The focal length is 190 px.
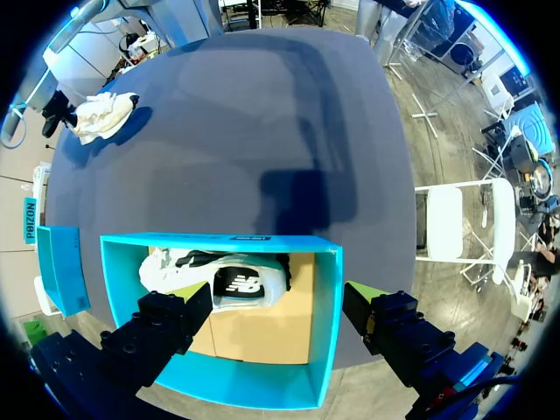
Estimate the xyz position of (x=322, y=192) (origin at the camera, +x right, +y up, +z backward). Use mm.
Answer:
(81, 41, -336)

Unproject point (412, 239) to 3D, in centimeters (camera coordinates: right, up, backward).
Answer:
(29.5, -5.5, -32.7)

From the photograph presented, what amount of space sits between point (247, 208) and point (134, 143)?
0.37 m

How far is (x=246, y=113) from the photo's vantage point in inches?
13.73

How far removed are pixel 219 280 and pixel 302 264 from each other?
0.15 meters

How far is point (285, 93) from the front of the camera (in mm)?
349

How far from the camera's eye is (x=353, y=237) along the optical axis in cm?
33.0

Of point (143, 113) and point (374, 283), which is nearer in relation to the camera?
point (374, 283)

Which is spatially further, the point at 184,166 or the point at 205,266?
the point at 184,166

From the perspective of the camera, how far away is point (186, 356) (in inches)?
11.72

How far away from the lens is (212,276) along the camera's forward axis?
0.23m

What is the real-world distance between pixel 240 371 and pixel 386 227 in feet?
1.42

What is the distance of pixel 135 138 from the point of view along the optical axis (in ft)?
1.17

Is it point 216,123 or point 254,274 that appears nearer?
point 254,274

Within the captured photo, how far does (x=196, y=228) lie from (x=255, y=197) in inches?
5.27

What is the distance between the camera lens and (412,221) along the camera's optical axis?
329mm

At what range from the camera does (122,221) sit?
34.5 centimetres
